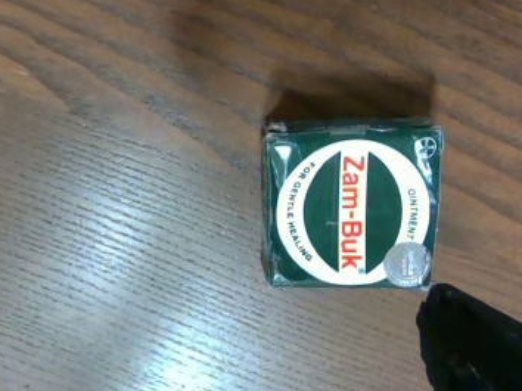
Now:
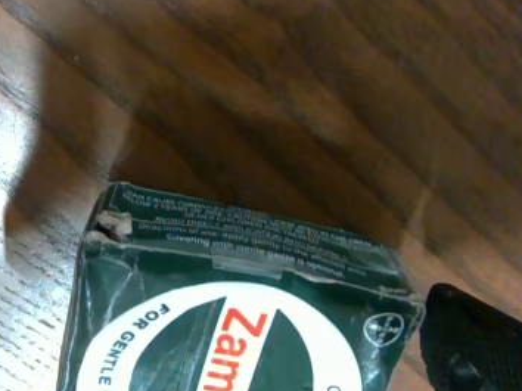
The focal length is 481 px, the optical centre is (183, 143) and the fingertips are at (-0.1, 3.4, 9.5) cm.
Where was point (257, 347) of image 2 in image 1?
[364, 176]
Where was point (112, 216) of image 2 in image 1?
[276, 124]
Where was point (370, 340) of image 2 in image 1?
[421, 155]
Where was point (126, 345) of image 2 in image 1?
[297, 191]
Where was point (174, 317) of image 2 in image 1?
[318, 168]
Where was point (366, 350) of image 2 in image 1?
[420, 162]
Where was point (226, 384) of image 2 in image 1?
[353, 202]
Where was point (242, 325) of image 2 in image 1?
[353, 165]
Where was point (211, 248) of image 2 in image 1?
[327, 128]
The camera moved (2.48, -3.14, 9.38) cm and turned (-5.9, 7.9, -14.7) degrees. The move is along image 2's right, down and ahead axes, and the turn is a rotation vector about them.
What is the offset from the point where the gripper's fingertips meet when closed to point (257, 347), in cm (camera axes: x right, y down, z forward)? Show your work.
Same point in image 1: (364, 176)
Lens distortion: small
Corrected for the turn = (364, 176) rotated by (5.9, -7.9, 14.7) degrees = (284, 161)
Parallax in y = 161 - 347 = -186 px
Pixels from centre = 161 - 143 = 18 px
Depth = (focal length * move down - pixels from centre * move ahead) / parallax = (481 * (-3.14) - 18 * 9.38) / (-186) = (-1510.34 - 168.84) / (-186) = -1679.18 / (-186) = 9.0 cm
Right of the camera = (x - centre x) * depth / focal length = (257 - 183) * 9.0 / 481 = 1.4 cm
Down from the camera = (y - centre y) * depth / focal length = (347 - 143) * 9.0 / 481 = 3.8 cm
From the fingertips = (right, down, depth) - fingertips = (1.4, 3.8, 9.0) - (-0.1, 3.4, 9.5) = (1.5, 0.4, -0.5) cm
Between the fingers? yes
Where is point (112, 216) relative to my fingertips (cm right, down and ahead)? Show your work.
Same point in image 1: (276, 124)
Lens distortion: small
Corrected for the turn = (276, 124) rotated by (5.9, -7.9, 14.7) degrees = (218, 91)
Parallax in y = 91 - 216 = -125 px
Pixels from centre = 91 - 143 = -52 px
Depth = (focal length * move down - pixels from centre * move ahead) / parallax = (481 * (-3.14) - (-52) * 9.38) / (-125) = (-1510.34 - (-487.76)) / (-125) = -1022.58 / (-125) = 8.2 cm
Right of the camera = (x - centre x) * depth / focal length = (112 - 183) * 8.2 / 481 = -1.2 cm
Down from the camera = (y - centre y) * depth / focal length = (216 - 143) * 8.2 / 481 = 1.2 cm
From the fingertips = (right, down, depth) - fingertips = (-1.2, 1.2, 8.2) - (-0.1, 3.4, 9.5) = (-1.1, -2.2, -1.3) cm
Between the fingers? no
